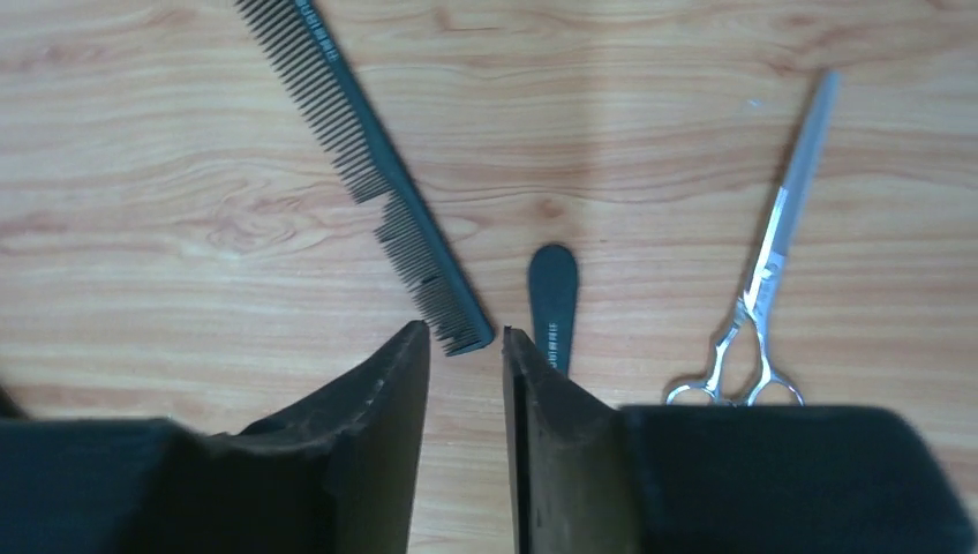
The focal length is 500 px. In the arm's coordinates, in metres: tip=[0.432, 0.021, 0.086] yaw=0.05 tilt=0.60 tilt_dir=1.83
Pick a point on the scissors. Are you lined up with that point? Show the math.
Scissors: pixel (755, 299)
Spot straight below the gripper: (495, 270)
Offset right in the image ≈ 0.108 m
Offset up in the image ≈ -0.009 m
Image right, in the arm's axes = (cos(yaw), sin(yaw)) = (cos(0.05), sin(0.05)) = (0.999, 0.050)
Image up, in the arm's axes = (-sin(yaw), cos(yaw)) = (-0.050, 0.999)
Move = offset right × image right + offset up × image up = 0.108 × (0.999, 0.050) + (-0.009) × (-0.050, 0.999) = (0.108, -0.004) m
Goal = tip + move = (0.432, 0.021) + (0.108, -0.004) = (0.540, 0.017) m
Distance to move = √(0.108² + (-0.004)²) = 0.108 m
Lined up (within 0.02 m)? 0.108 ≥ 0.02, so no
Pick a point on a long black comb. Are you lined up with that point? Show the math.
Long black comb: pixel (290, 29)
Spot straight below the gripper: (495, 270)
Offset right in the image ≈ -0.080 m
Offset up in the image ≈ 0.098 m
Image right, in the arm's axes = (cos(yaw), sin(yaw)) = (cos(0.05), sin(0.05)) = (0.999, 0.050)
Image up, in the arm's axes = (-sin(yaw), cos(yaw)) = (-0.050, 0.999)
Move = offset right × image right + offset up × image up = -0.080 × (0.999, 0.050) + 0.098 × (-0.050, 0.999) = (-0.085, 0.094) m
Goal = tip + move = (0.432, 0.021) + (-0.085, 0.094) = (0.347, 0.115) m
Distance to move = √((-0.085)² + 0.094²) = 0.127 m
Lined up (within 0.02 m)? 0.127 ≥ 0.02, so no
